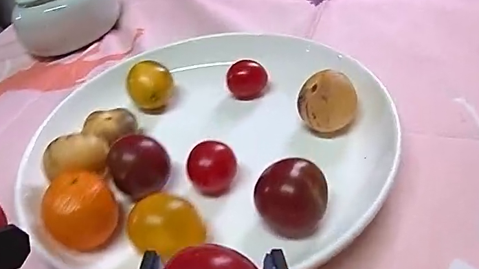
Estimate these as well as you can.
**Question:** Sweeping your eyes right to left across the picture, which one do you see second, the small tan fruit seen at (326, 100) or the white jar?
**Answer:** the white jar

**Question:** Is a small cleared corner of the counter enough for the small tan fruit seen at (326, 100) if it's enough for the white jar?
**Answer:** yes

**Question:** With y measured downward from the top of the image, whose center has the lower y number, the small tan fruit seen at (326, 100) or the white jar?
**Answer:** the white jar

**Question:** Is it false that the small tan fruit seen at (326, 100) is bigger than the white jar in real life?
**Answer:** yes

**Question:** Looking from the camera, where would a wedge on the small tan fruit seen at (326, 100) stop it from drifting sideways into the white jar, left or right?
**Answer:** left

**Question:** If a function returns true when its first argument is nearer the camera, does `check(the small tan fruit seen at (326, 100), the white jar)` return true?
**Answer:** yes

